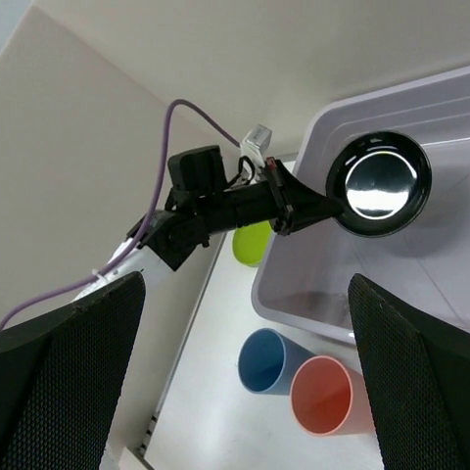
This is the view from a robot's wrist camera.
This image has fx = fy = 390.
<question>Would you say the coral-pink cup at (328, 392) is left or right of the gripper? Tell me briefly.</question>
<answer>Right, judging by the image.</answer>
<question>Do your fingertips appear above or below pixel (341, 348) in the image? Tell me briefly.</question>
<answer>In the image, the fingertips are above pixel (341, 348).</answer>
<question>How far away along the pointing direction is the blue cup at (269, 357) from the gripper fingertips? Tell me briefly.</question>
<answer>About 14.2 centimetres, forward only.</answer>
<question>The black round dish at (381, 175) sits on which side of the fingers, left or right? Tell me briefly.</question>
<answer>Right, judging by the image.</answer>
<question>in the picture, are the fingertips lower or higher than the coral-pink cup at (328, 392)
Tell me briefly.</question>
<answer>The fingertips are higher in the picture.</answer>
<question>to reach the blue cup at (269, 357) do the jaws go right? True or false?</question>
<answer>true</answer>
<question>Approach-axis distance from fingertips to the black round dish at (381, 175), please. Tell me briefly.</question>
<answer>About 32.7 centimetres, forward only.</answer>
